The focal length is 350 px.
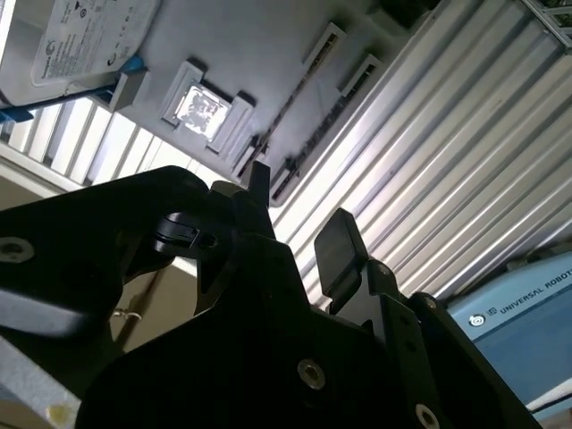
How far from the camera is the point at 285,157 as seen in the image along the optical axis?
31.6 centimetres

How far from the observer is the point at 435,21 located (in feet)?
0.887

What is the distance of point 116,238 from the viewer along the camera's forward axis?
0.079 metres

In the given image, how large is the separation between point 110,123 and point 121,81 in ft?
0.235

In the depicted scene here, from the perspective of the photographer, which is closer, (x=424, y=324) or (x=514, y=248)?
(x=424, y=324)

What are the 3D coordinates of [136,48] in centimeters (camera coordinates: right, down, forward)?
(-11.4, -12.6, 26.7)

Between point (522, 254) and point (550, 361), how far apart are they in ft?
0.449

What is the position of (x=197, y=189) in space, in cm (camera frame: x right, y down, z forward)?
(-2.7, -0.7, 10.8)

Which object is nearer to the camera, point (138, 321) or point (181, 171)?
point (181, 171)

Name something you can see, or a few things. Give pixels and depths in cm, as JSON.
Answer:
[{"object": "ram stick", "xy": [294, 96], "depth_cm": 29.2}]

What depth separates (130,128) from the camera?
0.317 m

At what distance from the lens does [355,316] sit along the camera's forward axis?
0.106 meters

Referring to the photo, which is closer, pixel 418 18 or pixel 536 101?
pixel 418 18

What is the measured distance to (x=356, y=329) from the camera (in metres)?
0.088

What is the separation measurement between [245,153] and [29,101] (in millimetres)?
160

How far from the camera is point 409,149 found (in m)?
0.319

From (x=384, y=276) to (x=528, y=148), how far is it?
0.284 meters

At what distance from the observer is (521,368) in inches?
15.90
